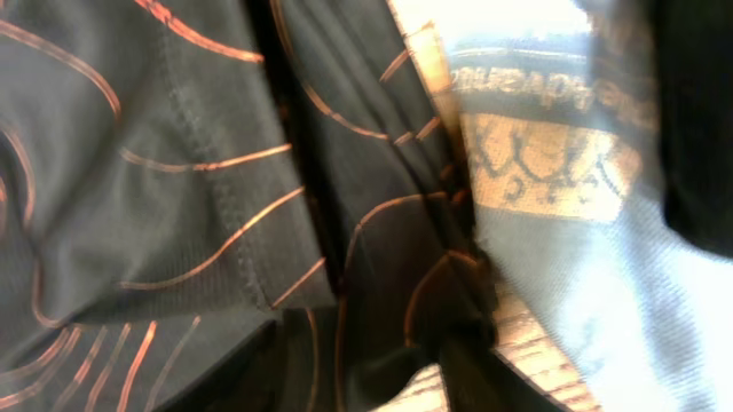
The side offset from the fingertips to the jersey seen at [139, 172] works out to five centimetres to the left.
Measured left/right from the fingertips, the blue cloth seen at [550, 149] sits four centimetres to the right.
From the hand camera's perspective, the jersey seen at [139, 172] is offset from the gripper centerline by five centimetres up.
In this camera frame, the fingers aim at the blue cloth seen at [550, 149] once they move up.
